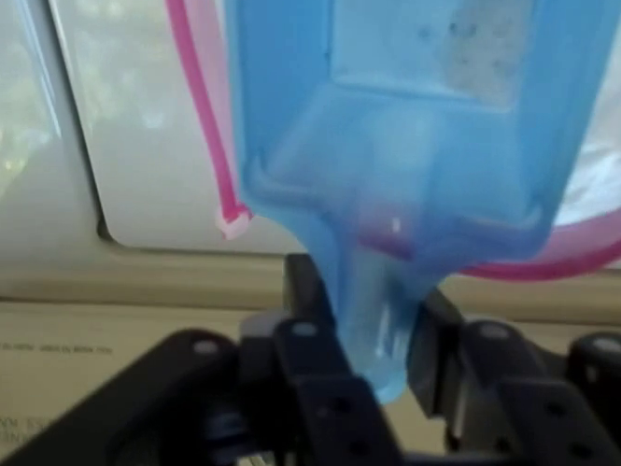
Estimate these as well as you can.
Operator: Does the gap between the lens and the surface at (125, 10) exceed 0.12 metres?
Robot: Yes
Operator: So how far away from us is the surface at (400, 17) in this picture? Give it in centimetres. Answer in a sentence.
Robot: From where the picture was taken, the surface at (400, 17) is about 19.2 centimetres away.
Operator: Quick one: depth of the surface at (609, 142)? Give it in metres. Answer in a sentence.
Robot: The camera is separated from the surface at (609, 142) by 0.273 metres.
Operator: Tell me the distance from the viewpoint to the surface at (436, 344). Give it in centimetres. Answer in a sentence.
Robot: Measured from the camera, the surface at (436, 344) is 13.7 centimetres away.
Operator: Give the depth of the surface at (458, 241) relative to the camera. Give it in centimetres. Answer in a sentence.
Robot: The depth of the surface at (458, 241) is 15.0 centimetres.
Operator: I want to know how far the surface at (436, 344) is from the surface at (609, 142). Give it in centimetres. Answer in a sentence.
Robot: Measured point to point, the surface at (436, 344) and the surface at (609, 142) are 17.1 centimetres apart.
